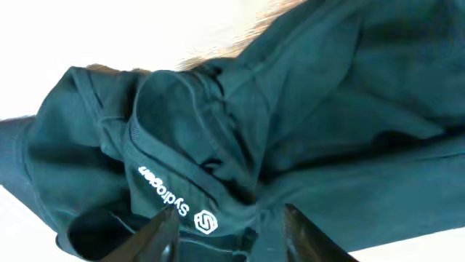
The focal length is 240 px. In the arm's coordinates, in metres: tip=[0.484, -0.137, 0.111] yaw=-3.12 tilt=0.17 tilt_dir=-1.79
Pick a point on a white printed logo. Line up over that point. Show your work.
White printed logo: at (205, 220)
Spot straight below the gripper: (227, 145)
Gap right in the picture: about -0.016 m
Gap up in the picture: about -0.054 m
Picture right, in the arm's axes = (cos(yaw), sin(yaw)) = (cos(-3.12), sin(-3.12)) = (-1.000, -0.022)
Picture up, in the arm's axes = (-sin(yaw), cos(yaw)) = (0.022, -1.000)
Move = gap right * picture right + gap up * picture up = -0.016 * (-1.000, -0.022) + (-0.054) * (0.022, -1.000) = (0.015, 0.054) m
New position = tip + move = (0.484, -0.137) + (0.015, 0.054) = (0.499, -0.083) m
Length of the move = sqrt(0.015^2 + 0.054^2) = 0.056 m
Lined up before the move (within 0.02 m)? 0.056 >= 0.02, so no
